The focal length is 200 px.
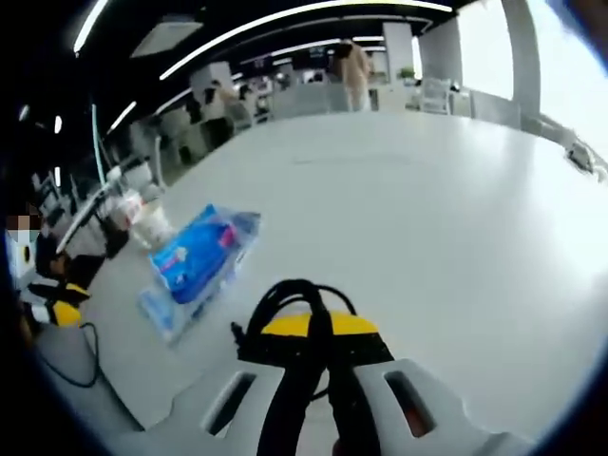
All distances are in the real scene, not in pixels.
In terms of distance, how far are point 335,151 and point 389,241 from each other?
311 millimetres

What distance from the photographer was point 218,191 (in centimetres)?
42.9

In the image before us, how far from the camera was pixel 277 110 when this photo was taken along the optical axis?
1.016 metres

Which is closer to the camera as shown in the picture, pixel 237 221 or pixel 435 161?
pixel 237 221

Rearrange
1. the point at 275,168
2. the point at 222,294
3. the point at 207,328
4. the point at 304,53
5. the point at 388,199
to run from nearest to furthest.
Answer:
the point at 207,328
the point at 222,294
the point at 388,199
the point at 275,168
the point at 304,53

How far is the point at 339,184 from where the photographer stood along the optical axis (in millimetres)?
348

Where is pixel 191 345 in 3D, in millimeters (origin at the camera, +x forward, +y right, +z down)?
(161, -133, 134)

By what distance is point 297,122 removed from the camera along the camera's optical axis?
84.2 cm

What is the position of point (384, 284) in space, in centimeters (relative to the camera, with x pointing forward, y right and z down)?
(18.9, 7.2, 6.2)

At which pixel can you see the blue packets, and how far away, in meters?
(199,252), 0.248 meters

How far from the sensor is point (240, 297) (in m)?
0.206

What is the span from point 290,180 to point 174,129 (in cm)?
436.9

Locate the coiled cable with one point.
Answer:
[296, 296]

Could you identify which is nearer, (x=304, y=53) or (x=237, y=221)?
(x=237, y=221)

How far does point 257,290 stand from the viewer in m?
0.211

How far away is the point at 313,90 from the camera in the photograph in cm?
94.1

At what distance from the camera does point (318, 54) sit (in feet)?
7.802

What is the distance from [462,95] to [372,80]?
5.072ft

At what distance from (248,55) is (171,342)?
159.03 inches
